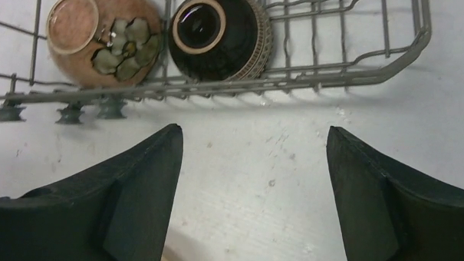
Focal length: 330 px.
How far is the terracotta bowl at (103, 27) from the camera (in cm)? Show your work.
Physical size ≈ 11.3 cm
Edges: (47, 36), (160, 32)
Size in pixels = √((160 − 47)² + (36 − 32)²) = 113 px
Depth = focal length × physical size / size in pixels = 330 × 11.3 / 113 = 33.0 cm
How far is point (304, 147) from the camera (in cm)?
33.5
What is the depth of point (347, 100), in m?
0.331
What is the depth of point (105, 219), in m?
0.074
